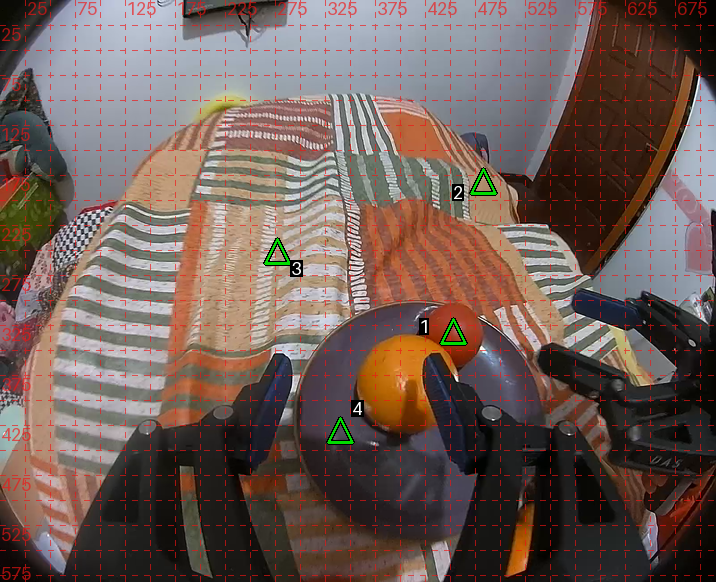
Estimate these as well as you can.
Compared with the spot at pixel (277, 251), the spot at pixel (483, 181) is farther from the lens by 14.5 centimeters.
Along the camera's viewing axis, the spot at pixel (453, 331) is 18.8 centimeters out.
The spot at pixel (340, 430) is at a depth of 16.8 centimeters.
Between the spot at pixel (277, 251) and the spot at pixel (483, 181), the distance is 36.8 centimeters.
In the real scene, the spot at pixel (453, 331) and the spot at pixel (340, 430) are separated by 10.6 centimeters, point to point.
